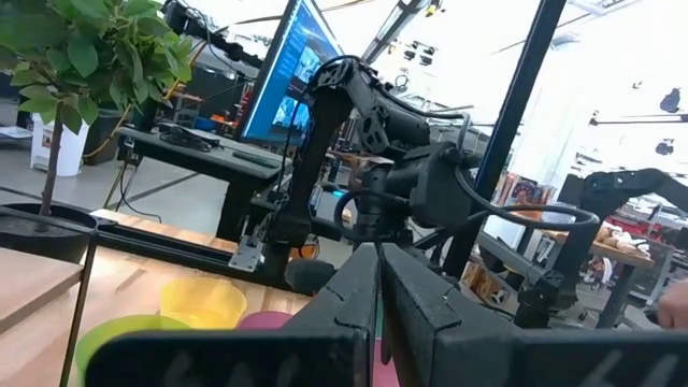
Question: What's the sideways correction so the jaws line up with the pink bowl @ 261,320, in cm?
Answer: left: 13.5

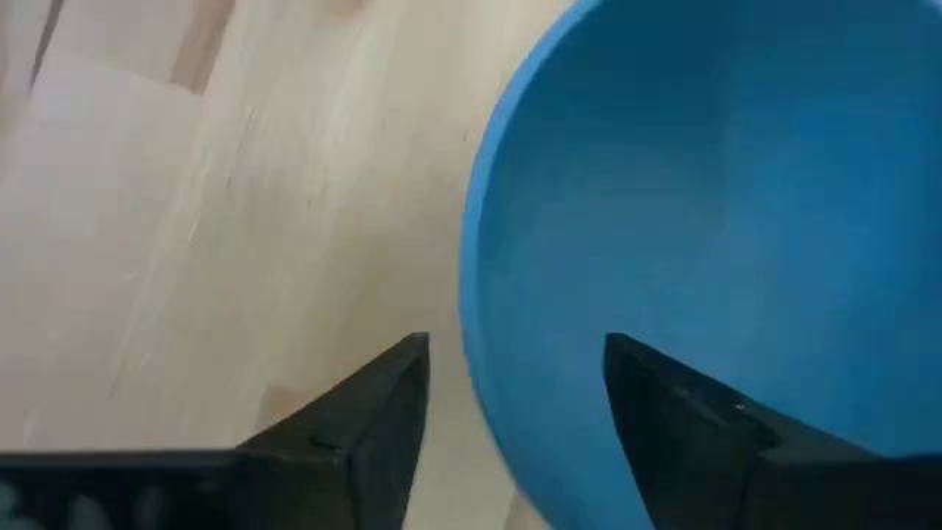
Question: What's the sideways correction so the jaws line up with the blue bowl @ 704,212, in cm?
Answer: right: 6.8

